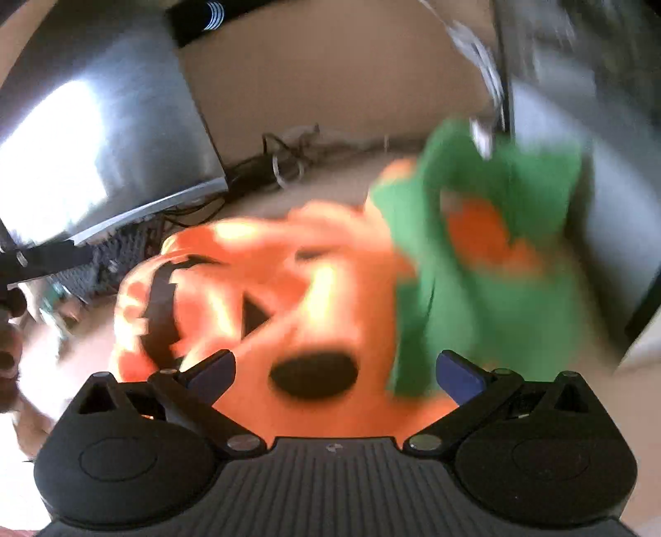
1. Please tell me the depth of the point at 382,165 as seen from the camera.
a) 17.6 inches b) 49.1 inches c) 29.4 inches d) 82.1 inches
a)
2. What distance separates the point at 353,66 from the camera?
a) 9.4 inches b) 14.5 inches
b)
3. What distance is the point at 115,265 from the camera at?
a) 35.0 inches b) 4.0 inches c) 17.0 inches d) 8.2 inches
c)
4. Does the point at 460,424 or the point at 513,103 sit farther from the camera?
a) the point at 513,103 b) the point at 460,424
a)
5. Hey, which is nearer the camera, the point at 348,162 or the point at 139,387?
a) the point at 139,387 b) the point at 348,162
a)
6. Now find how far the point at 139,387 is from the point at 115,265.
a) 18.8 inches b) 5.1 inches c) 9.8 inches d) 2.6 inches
a)
